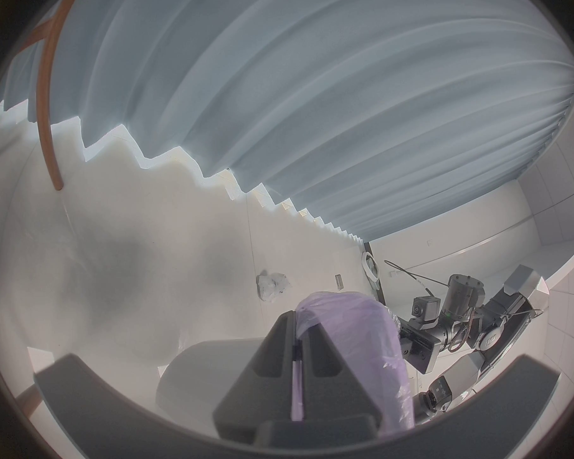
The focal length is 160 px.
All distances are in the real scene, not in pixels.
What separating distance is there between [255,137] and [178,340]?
59.8 cm

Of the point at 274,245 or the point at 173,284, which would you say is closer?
the point at 173,284

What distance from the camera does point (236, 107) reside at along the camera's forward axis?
356 mm

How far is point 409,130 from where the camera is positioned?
1.462ft

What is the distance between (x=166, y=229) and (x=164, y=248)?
0.173 ft

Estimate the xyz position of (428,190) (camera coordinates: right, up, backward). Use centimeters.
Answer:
(108.3, 29.7, -99.3)

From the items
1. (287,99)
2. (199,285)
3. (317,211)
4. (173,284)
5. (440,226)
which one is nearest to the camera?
(287,99)

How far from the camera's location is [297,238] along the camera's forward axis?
2.952ft

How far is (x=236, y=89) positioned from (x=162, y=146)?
0.263 metres

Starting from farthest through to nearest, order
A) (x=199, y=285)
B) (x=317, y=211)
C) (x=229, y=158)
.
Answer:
(x=317, y=211), (x=229, y=158), (x=199, y=285)

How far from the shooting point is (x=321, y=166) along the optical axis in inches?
24.64

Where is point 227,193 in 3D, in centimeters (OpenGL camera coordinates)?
(-23.2, 14.0, -61.6)

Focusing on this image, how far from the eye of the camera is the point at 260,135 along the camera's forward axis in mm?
469

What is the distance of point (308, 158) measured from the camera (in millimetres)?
614

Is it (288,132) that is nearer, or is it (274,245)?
(288,132)

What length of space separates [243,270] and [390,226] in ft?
6.078

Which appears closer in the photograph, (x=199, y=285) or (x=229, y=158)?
(x=199, y=285)

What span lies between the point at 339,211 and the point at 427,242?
164.5 centimetres

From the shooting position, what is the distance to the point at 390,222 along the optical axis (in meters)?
1.596

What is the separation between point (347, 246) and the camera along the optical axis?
1582 millimetres

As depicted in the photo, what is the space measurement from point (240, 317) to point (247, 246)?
252 mm

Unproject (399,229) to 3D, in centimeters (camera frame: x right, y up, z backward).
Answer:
(154.7, -1.0, -198.5)

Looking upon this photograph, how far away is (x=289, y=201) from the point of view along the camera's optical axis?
38.28 inches
